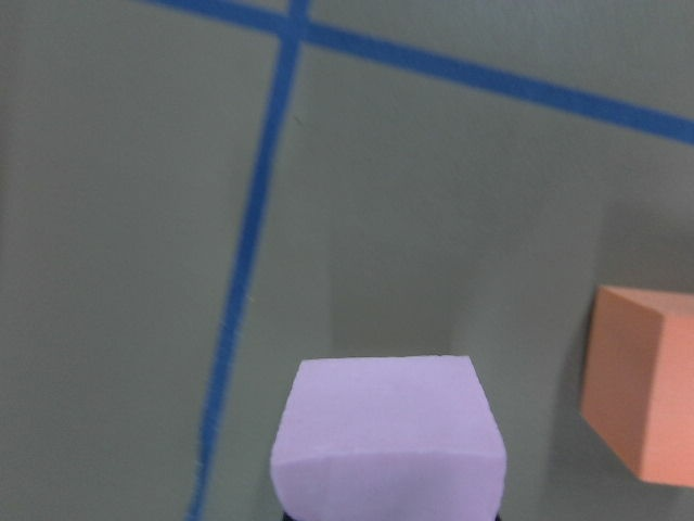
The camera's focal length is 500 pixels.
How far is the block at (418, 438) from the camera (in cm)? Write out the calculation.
Real size ≈ 6.5 cm
Edge pixels: (275, 438), (501, 438)
Size in the image = 501 − 275 = 226 px
Depth = focal length × real size / size in the image = 500 × 6.5 / 226 = 14.4 cm
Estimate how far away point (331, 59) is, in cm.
23.7
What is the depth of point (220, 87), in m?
0.244
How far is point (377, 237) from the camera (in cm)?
24.5
